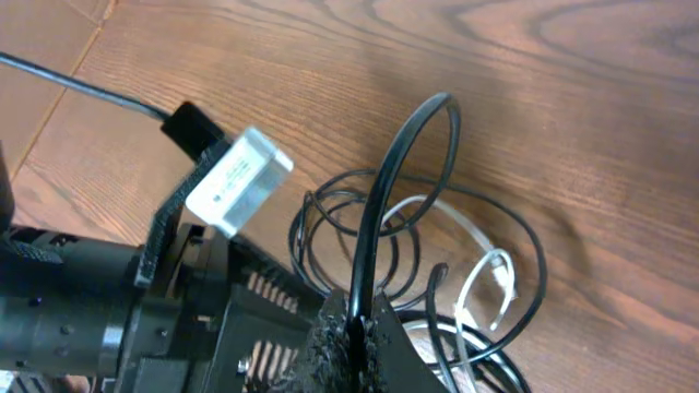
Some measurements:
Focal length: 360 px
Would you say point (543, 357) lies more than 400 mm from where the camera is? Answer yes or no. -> no
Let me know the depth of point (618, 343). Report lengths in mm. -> 264 mm
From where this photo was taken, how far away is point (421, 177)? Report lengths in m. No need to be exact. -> 0.36 m
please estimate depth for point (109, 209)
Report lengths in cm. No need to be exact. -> 55 cm
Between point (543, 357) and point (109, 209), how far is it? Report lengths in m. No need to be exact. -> 0.60 m
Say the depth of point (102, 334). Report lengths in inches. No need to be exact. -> 5 in
